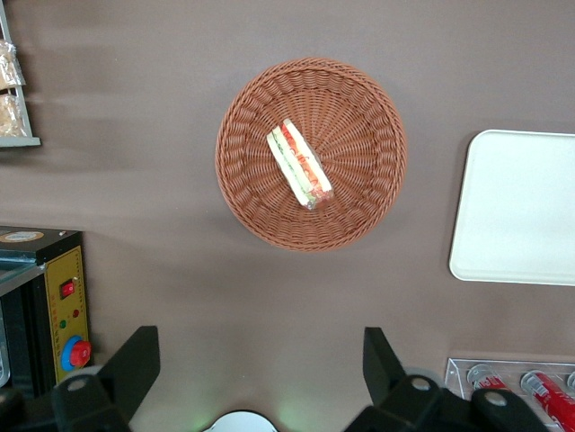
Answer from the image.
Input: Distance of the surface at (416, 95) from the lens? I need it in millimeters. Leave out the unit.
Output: 564
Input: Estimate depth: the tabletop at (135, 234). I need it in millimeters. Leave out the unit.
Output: 623
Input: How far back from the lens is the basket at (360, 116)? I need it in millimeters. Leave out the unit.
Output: 559
